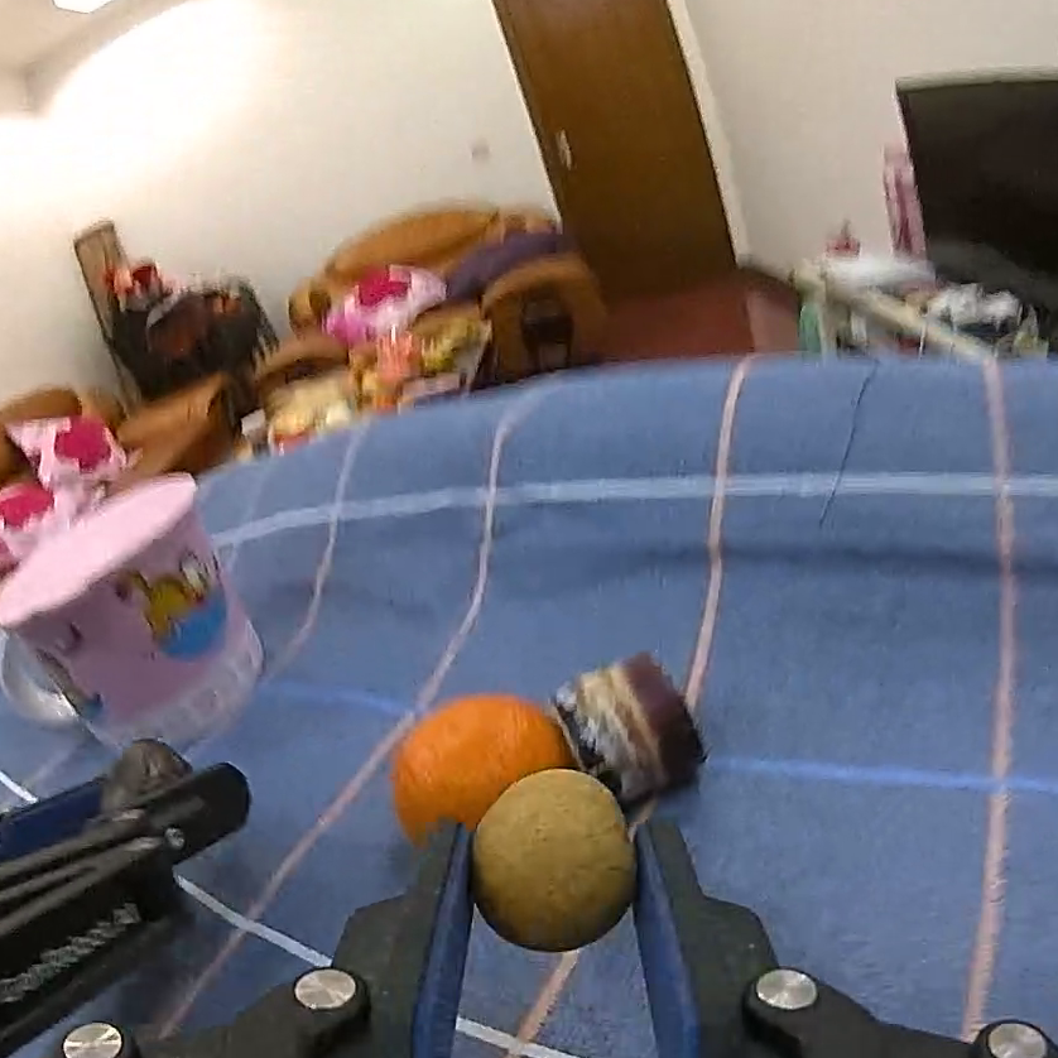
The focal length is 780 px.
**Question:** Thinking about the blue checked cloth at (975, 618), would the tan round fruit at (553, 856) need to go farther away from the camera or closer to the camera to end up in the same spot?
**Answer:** farther

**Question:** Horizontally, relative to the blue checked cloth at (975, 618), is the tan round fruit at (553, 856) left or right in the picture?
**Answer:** left

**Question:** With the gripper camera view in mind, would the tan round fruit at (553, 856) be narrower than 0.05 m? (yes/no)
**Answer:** yes

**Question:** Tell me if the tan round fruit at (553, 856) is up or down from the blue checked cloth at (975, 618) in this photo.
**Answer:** down

